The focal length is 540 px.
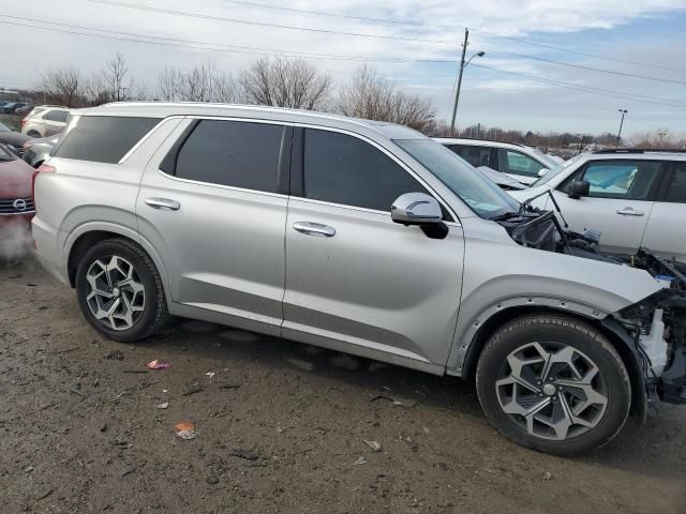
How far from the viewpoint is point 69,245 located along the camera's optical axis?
4262 millimetres

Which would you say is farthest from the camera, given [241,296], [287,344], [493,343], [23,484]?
[287,344]

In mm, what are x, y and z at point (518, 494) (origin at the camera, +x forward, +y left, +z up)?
(2830, -927, -1256)

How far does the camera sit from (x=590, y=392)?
3.02 metres

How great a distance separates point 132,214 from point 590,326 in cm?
319

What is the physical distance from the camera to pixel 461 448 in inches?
126

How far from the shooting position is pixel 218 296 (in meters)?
3.85

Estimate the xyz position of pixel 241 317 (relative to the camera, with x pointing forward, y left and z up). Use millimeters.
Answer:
(3824, 724, -433)

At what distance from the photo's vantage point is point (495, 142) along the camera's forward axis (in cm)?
1040

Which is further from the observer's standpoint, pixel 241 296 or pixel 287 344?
pixel 287 344

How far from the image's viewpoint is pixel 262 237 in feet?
11.8

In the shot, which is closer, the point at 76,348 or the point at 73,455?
the point at 73,455

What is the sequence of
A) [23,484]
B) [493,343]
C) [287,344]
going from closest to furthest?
[23,484] < [493,343] < [287,344]

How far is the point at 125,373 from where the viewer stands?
3.81m

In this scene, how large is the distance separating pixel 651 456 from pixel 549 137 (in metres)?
78.9

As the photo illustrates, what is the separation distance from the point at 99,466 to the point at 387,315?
1818 millimetres

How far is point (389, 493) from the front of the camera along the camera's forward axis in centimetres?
276

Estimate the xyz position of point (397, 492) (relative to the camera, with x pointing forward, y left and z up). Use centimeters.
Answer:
(278, -28, -122)

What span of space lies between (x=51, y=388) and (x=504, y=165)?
8.85 meters

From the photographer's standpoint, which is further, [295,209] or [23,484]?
[295,209]

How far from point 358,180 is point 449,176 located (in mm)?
652

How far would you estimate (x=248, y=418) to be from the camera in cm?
335

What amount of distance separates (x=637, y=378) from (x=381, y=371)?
69.1 inches
